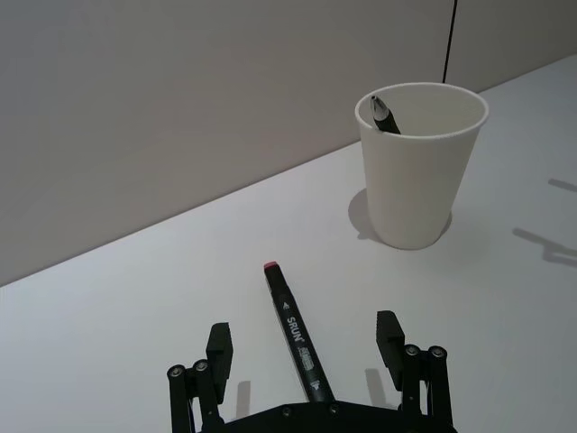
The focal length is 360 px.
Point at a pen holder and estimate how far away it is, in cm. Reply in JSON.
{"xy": [413, 167], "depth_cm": 23.0}
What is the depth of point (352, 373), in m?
0.222
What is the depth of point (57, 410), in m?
0.219
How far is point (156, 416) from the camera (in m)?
0.216
